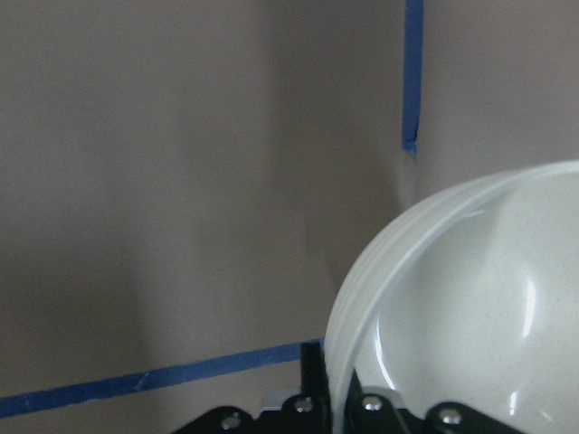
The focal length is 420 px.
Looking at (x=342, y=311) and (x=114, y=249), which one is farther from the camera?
(x=114, y=249)

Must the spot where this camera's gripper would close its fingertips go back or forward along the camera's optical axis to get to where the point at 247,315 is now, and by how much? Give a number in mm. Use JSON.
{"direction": "forward", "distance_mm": 45}

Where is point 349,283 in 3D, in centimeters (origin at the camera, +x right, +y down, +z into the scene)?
(2.1, 2.3, 15.1)

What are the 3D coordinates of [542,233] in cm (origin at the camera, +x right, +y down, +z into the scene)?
(9.5, 0.6, 16.0)

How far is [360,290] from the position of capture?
138 millimetres

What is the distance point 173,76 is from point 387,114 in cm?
10.0

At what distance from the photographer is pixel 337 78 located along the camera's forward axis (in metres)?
0.193

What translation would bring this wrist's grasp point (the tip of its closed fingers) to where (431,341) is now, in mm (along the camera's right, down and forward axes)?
(46, -6, 16)

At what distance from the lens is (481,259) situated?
169 millimetres

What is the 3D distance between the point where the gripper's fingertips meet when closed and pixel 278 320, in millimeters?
54

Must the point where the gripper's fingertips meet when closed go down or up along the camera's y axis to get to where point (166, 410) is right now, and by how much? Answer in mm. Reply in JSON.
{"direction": "down", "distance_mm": 36}

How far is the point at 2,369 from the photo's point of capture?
17.9cm

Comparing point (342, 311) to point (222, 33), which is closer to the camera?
point (342, 311)

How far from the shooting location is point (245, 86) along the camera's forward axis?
0.597 ft

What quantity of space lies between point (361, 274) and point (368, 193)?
7.3 centimetres

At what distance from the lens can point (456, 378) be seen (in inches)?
6.97

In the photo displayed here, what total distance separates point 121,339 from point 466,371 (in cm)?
15.2

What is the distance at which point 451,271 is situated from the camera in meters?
0.171

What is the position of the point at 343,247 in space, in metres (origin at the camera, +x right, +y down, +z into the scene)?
(0.026, 0.014, 0.211)

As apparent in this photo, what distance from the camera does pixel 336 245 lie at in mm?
210

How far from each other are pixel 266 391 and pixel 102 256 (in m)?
0.107

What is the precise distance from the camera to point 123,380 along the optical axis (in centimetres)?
19.4

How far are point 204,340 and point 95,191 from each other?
0.279ft

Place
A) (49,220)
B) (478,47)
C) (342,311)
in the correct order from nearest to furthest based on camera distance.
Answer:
(342,311) < (49,220) < (478,47)

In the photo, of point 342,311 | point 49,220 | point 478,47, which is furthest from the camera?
point 478,47

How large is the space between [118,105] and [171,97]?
0.84 inches
